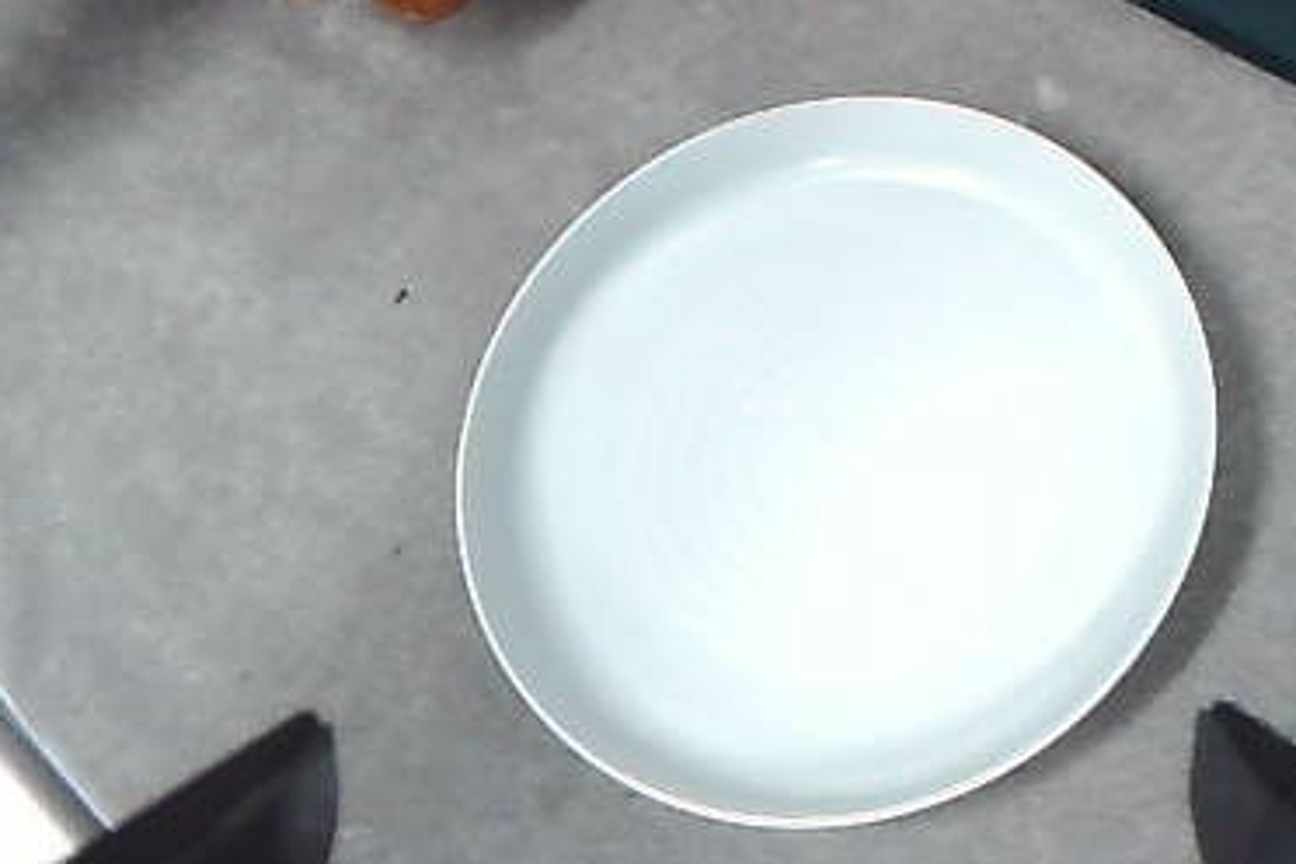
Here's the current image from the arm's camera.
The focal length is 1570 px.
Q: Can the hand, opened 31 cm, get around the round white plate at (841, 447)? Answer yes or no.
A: yes
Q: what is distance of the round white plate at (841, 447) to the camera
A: 38.6 cm
